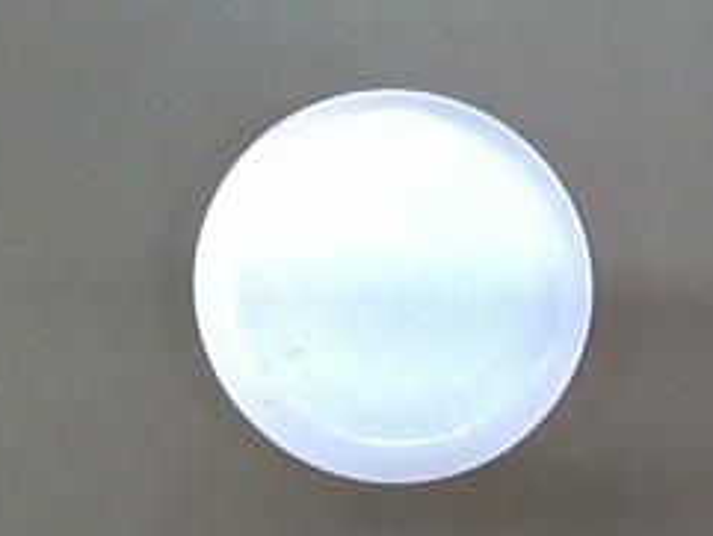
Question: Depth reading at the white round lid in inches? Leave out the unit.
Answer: 21.5

